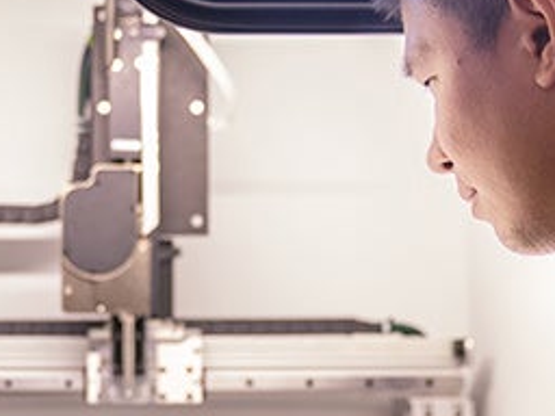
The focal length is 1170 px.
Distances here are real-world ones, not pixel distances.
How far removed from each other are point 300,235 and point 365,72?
436 millimetres

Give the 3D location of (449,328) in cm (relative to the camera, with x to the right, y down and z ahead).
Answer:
(42, 30, 295)

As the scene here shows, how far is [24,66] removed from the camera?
9.57 ft

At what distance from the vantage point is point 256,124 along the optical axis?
9.75 feet

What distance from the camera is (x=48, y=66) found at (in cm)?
293

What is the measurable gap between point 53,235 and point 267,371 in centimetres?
73

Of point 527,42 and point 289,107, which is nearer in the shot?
point 527,42

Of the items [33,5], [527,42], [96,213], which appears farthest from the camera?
[33,5]

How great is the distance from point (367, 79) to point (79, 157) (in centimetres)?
80

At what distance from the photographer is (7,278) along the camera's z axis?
2859 millimetres

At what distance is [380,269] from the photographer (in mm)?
2949

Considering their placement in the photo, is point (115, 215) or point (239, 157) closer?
point (115, 215)

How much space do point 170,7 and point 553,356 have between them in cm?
117

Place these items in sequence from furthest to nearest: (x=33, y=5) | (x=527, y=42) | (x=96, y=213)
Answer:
1. (x=33, y=5)
2. (x=96, y=213)
3. (x=527, y=42)

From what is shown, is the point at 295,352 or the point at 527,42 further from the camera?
the point at 295,352

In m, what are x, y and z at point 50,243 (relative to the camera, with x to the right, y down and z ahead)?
(-0.56, 0.09, 2.88)

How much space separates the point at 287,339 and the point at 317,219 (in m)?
0.52

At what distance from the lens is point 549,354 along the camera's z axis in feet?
7.25

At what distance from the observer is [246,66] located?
2.97 meters

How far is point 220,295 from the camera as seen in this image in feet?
9.59

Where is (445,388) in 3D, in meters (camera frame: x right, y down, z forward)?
(0.36, 0.39, 2.58)

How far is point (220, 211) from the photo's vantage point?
295cm

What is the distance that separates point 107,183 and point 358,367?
2.20 ft
